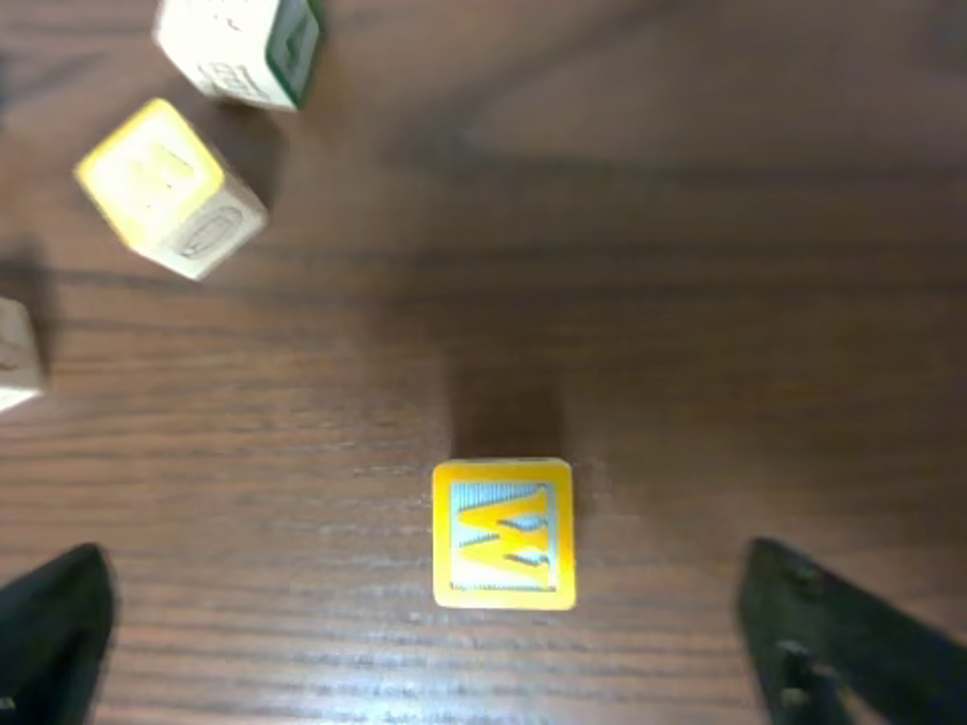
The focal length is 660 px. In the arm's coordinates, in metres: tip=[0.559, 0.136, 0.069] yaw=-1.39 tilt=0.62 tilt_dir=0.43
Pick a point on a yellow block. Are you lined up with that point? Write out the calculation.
Yellow block: at (502, 500)
Spot straight below the gripper: (449, 558)
Gap right in the image ≈ 0.011 m
Gap up in the image ≈ 0.012 m
Image right, in the arm's axes = (cos(yaw), sin(yaw)) = (cos(-1.39), sin(-1.39)) = (0.180, -0.984)
Image up, in the arm's axes = (-sin(yaw), cos(yaw)) = (0.984, 0.180)
Move = gap right × image right + gap up × image up = 0.011 × (0.180, -0.984) + 0.012 × (0.984, 0.180) = (0.014, -0.009) m
Goal = tip + move = (0.559, 0.136) + (0.014, -0.009) = (0.573, 0.127) m
Distance to move = √(0.014² + (-0.009)²) = 0.017 m
Lined up (within 0.02 m)? 0.017 < 0.02, so yes
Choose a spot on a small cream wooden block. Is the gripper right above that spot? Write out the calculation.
Small cream wooden block: at (184, 212)
Spot straight below the gripper: (449, 558)
Gap right in the image ≈ -0.066 m
Gap up in the image ≈ 0.080 m
Image right, in the arm's axes = (cos(yaw), sin(yaw)) = (cos(-1.39), sin(-1.39)) = (0.180, -0.984)
Image up, in the arm's axes = (-sin(yaw), cos(yaw)) = (0.984, 0.180)
Move = gap right × image right + gap up × image up = -0.066 × (0.180, -0.984) + 0.080 × (0.984, 0.180) = (0.067, 0.079) m
Goal = tip + move = (0.559, 0.136) + (0.067, 0.079) = (0.626, 0.215) m
Distance to move = √(0.067² + 0.079²) = 0.104 m
Lined up (within 0.02 m)? 0.104 ≥ 0.02, so no
